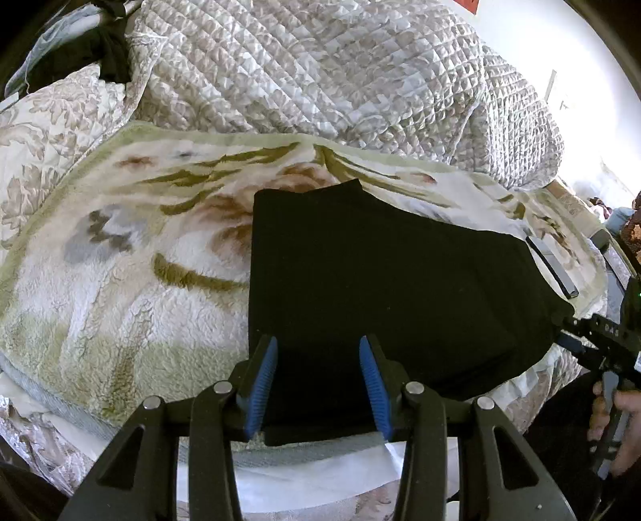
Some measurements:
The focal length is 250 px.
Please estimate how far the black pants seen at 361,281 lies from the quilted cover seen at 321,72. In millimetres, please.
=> 481 mm or so.
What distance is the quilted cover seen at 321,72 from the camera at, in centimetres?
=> Somewhere near 38.6 cm.
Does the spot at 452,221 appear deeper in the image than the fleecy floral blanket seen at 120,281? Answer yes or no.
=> Yes.
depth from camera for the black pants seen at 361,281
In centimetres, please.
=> It's roughly 16.7 cm from the lens.
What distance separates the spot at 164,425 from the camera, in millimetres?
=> It's 56 mm away.
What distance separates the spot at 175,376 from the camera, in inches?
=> Approximately 4.3 in.
